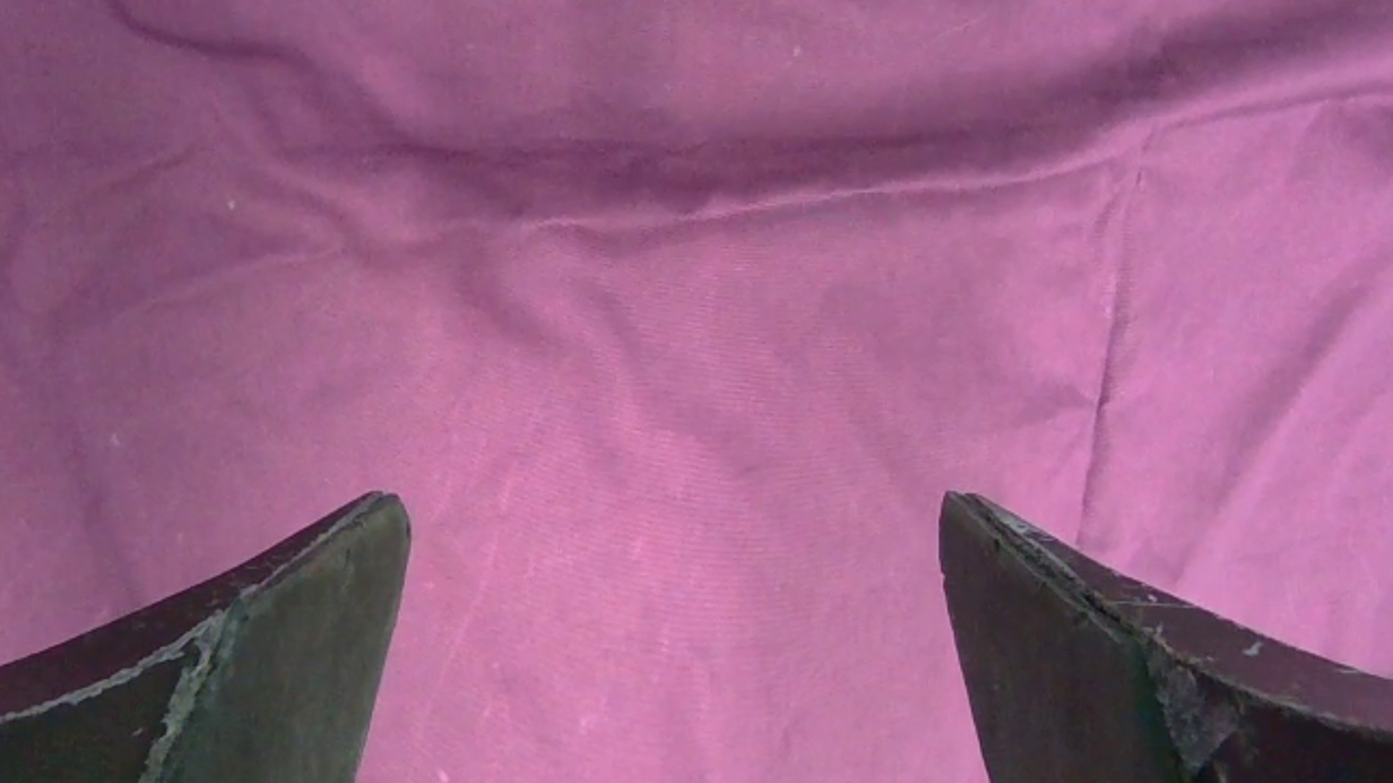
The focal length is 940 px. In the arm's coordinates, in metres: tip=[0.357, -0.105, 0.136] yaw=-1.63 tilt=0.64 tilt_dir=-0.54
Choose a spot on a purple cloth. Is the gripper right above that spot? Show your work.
Purple cloth: at (299, 182)
Going straight down, the gripper lands at: (527, 331)
Gap right in the image: about -0.054 m
Gap up in the image: about 0.041 m
Image right, in the arm's axes = (cos(yaw), sin(yaw)) = (cos(-1.63), sin(-1.63)) = (-0.059, -0.998)
Image up, in the arm's axes = (-sin(yaw), cos(yaw)) = (0.998, -0.059)
Move = gap right * image right + gap up * image up = -0.054 * (-0.059, -0.998) + 0.041 * (0.998, -0.059) = (0.044, 0.051) m
Target = tip + move = (0.357, -0.105) + (0.044, 0.051) = (0.401, -0.054) m
Distance to move = sqrt(0.044^2 + 0.051^2) = 0.067 m
Lined up (within 0.02 m)? 0.067 >= 0.02, so no
